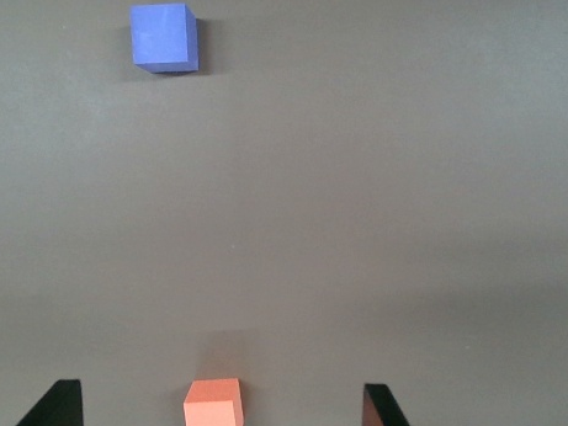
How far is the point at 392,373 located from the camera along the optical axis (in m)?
0.615

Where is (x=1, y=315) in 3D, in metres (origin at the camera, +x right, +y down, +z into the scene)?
(-0.374, 0.137, 0.608)

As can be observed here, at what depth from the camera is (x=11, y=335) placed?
0.612 meters

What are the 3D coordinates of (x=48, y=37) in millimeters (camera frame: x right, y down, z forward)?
(-283, -211, 557)

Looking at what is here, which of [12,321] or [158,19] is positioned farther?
[12,321]

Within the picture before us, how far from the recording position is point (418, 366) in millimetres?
613

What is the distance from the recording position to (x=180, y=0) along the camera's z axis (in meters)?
0.551

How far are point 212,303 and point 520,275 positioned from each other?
0.382 m

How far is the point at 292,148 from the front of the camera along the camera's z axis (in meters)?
0.575

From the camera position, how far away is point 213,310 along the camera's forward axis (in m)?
0.605

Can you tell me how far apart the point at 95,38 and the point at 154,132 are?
5.13 inches

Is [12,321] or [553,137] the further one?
[12,321]

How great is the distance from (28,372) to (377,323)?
0.468m

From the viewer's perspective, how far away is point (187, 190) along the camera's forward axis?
58.3 centimetres

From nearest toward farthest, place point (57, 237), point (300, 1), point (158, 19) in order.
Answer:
1. point (158, 19)
2. point (300, 1)
3. point (57, 237)

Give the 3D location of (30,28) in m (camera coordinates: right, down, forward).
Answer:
(-0.305, -0.222, 0.556)

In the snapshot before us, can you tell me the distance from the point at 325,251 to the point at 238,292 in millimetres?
121

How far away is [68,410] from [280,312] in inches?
18.78

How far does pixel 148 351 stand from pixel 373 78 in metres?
0.444

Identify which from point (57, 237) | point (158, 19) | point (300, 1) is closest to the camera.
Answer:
point (158, 19)

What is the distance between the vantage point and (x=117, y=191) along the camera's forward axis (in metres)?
0.583

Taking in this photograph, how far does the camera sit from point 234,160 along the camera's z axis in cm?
57.7
